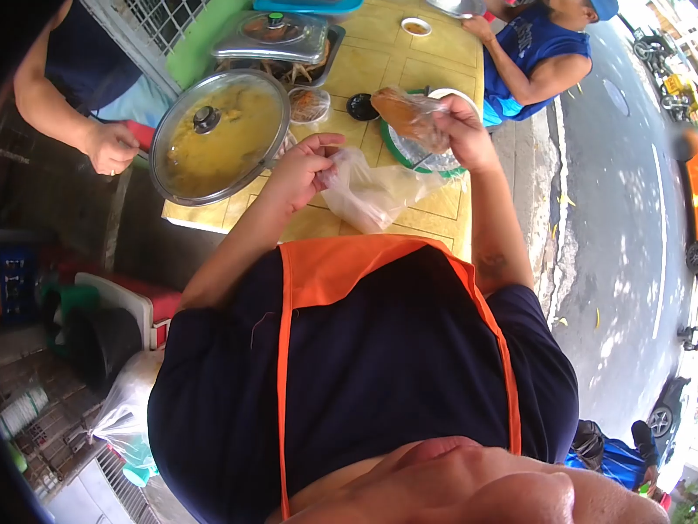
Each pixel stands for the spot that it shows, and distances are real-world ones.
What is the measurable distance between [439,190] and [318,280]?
1.444 feet

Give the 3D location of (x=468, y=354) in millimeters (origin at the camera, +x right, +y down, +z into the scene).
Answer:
(99, 78, 200)

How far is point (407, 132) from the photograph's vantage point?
0.325 metres

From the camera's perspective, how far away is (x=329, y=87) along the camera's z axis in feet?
1.919

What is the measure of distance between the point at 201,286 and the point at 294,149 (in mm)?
219

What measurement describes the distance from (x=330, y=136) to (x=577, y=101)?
279.7 centimetres

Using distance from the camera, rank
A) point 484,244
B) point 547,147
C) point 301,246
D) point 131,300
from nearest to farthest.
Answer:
point 301,246 < point 484,244 < point 131,300 < point 547,147

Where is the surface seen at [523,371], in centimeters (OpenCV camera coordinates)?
(14.6, 9.3, 17.9)

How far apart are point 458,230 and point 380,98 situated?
370 millimetres

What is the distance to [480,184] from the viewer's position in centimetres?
33.5

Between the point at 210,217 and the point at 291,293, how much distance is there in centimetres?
39.7

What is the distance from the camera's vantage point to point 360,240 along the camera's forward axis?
307 millimetres

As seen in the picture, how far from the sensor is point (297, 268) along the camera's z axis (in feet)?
0.898

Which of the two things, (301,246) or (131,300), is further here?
(131,300)

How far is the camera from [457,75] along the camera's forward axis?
58.2cm

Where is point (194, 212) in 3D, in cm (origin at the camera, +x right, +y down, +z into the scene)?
(-35.1, -11.2, 52.8)

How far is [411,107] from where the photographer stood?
316 millimetres

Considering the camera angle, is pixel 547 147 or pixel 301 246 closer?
pixel 301 246

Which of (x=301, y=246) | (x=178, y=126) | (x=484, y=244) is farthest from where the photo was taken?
(x=178, y=126)

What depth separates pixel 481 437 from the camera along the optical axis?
0.141 meters

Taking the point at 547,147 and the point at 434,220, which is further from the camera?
the point at 547,147

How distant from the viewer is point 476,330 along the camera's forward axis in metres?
0.219

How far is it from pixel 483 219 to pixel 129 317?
45.82 inches
